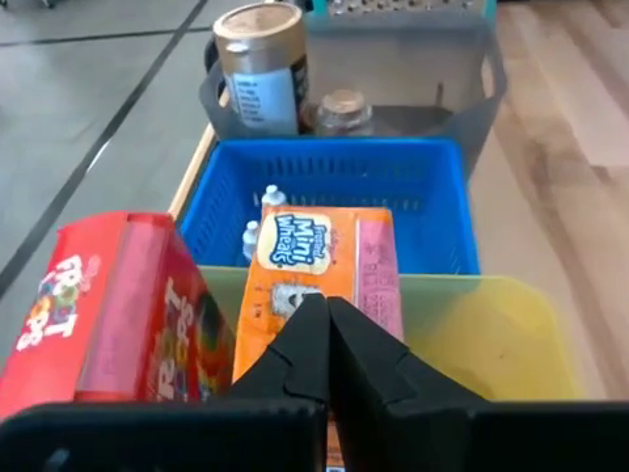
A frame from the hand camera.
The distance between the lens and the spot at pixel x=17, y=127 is 209.6 cm.
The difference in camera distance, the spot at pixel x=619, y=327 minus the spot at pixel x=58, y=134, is -177.5 cm.
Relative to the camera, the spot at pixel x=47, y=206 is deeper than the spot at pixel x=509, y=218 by 134.9 cm.
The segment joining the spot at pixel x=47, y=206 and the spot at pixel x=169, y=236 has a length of 183.2 cm.
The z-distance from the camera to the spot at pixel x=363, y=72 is 38.5 cm.
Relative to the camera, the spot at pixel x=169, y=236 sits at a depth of 13.8 cm.
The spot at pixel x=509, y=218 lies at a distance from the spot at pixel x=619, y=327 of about 9.1 cm.
